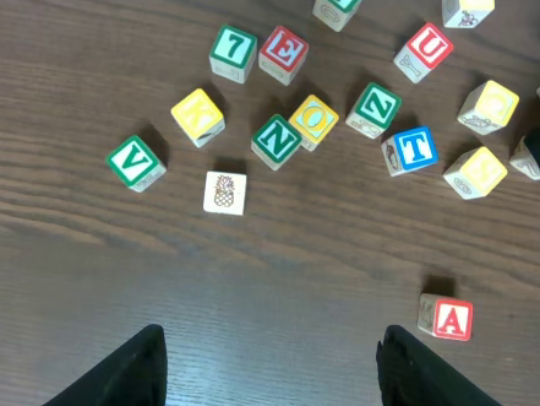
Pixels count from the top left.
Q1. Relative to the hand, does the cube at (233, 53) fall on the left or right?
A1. Left

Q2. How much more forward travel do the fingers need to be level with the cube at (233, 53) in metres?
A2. 0.262 m

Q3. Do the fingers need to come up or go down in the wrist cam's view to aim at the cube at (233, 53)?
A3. Up

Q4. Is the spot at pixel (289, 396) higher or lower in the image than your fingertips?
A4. Lower

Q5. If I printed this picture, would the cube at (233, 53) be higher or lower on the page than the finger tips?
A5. Higher

